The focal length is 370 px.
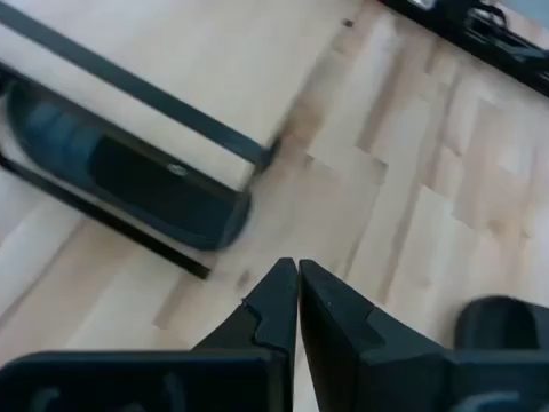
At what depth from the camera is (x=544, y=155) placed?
0.500 metres

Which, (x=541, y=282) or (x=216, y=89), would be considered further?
(x=541, y=282)

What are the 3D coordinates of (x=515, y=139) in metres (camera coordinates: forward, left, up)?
(0.498, -0.319, 0.089)

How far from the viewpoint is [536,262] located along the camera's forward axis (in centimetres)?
41.5

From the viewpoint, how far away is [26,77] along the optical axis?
180 millimetres

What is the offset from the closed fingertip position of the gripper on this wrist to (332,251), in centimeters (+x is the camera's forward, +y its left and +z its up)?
(24.2, -4.7, -2.3)

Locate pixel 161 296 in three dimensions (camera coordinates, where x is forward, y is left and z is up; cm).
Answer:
(29.3, 9.0, -7.3)

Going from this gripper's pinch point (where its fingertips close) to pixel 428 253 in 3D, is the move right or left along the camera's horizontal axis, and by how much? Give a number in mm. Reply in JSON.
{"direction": "right", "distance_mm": 150}

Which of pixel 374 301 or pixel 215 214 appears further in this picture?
pixel 374 301

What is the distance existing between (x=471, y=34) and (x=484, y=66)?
0.050m

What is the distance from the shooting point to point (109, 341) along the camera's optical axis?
269 mm

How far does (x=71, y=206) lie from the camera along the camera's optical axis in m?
0.303

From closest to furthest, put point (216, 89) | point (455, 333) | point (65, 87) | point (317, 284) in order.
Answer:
point (317, 284)
point (65, 87)
point (216, 89)
point (455, 333)

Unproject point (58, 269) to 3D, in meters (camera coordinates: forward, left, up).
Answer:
(0.280, 0.167, -0.049)

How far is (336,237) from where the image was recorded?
1.178ft

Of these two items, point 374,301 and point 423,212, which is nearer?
point 374,301

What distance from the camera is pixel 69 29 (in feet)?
0.653

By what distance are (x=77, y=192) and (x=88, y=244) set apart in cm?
4.8

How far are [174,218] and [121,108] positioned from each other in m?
0.122

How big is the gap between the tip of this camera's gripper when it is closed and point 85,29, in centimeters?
18.8

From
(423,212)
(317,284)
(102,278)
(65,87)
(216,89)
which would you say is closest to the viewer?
(317,284)

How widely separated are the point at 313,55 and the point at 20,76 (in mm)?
170

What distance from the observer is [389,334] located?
6.3 cm

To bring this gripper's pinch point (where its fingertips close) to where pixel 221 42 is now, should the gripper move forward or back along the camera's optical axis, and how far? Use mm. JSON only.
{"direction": "forward", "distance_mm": 117}

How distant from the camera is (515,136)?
0.500 metres

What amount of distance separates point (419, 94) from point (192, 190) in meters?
0.336

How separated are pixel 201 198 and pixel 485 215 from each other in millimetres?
323
